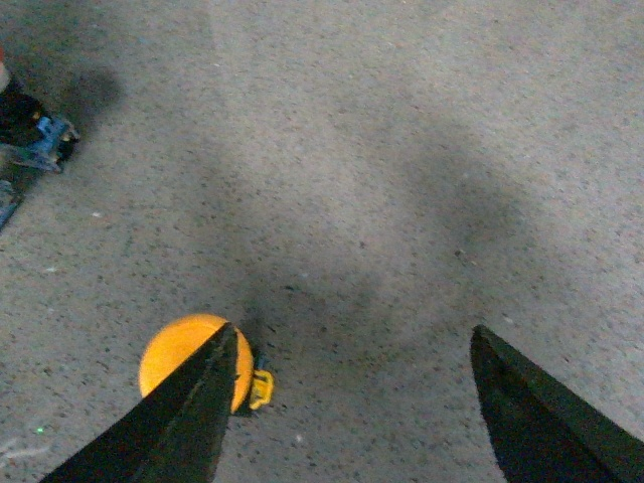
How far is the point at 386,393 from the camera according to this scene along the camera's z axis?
19.7cm

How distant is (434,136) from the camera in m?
0.266

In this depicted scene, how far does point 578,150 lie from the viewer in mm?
266

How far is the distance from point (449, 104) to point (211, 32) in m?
0.185

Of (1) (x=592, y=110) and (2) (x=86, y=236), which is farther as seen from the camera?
(1) (x=592, y=110)

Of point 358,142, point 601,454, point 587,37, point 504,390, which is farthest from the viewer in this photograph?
point 587,37

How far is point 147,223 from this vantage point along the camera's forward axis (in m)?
0.235

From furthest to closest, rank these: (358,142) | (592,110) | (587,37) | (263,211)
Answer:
(587,37)
(592,110)
(358,142)
(263,211)

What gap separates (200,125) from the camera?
0.873 feet

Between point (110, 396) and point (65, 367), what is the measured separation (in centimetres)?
2.9

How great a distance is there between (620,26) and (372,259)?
298 mm

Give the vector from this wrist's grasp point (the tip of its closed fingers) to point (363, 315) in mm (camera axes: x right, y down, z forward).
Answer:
(14, 14, 113)

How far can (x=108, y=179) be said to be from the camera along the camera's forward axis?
0.246m

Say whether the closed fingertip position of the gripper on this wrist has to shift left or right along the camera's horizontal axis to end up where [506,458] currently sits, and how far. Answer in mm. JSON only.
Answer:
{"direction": "right", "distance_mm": 31}

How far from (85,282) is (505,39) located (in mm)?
340

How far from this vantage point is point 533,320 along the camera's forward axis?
0.215 m

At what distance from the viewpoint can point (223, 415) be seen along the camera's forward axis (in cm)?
8.9

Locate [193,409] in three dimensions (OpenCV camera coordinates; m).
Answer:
(-0.023, 0.030, 0.073)

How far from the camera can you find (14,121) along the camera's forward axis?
0.216m

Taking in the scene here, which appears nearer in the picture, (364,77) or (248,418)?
(248,418)

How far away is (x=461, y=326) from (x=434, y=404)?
0.043 metres

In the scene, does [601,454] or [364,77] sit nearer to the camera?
[601,454]

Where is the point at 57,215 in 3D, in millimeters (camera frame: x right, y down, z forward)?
(-156, -18, 234)

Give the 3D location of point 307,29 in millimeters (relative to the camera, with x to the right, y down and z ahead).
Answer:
(-11, -165, 304)

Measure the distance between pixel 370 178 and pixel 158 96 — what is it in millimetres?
158

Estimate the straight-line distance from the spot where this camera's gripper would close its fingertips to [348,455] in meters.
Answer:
0.113

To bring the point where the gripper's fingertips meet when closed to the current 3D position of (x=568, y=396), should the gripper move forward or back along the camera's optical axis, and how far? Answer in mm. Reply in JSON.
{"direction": "back", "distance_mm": 27}
